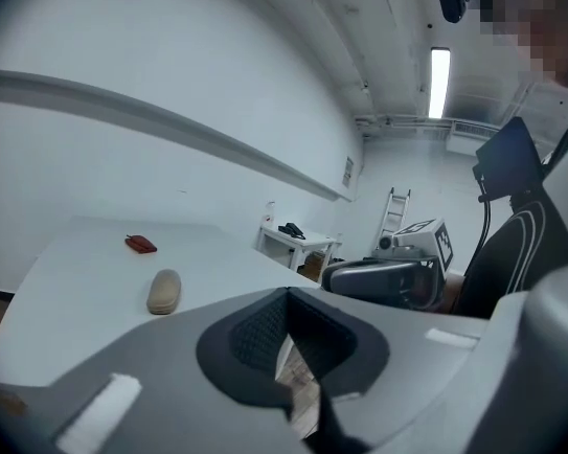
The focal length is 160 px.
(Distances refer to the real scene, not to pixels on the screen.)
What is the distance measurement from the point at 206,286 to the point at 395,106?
11.668ft

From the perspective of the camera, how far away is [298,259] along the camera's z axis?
1.458 m

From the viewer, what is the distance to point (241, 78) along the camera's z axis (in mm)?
958

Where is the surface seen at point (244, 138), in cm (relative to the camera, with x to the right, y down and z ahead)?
(-33.4, -72.2, 116.6)

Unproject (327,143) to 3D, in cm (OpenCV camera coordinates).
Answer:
(64.2, -122.4, 208.3)

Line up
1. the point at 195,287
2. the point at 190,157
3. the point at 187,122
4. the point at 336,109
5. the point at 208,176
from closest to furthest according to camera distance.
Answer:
1. the point at 195,287
2. the point at 187,122
3. the point at 190,157
4. the point at 208,176
5. the point at 336,109

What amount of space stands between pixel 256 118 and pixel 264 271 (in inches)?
49.12

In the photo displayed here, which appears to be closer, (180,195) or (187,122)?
(187,122)

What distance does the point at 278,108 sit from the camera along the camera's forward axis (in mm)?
1316

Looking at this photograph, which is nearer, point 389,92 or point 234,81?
point 234,81

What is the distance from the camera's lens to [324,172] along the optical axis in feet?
7.171

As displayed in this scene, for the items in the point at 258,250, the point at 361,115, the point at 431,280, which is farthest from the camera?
the point at 361,115

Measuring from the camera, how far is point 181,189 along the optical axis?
106.6 centimetres

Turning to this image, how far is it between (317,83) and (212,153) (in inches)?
67.56

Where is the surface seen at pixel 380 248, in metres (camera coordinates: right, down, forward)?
(0.145, 0.034, 0.215)

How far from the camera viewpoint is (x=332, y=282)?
146mm

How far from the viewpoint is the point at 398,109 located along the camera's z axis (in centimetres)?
201.6

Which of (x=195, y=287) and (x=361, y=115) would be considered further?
(x=361, y=115)

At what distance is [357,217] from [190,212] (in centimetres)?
328.2

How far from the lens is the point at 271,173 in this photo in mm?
1661

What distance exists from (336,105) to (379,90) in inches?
31.33

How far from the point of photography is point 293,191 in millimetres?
2001

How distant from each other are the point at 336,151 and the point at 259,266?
2309 millimetres
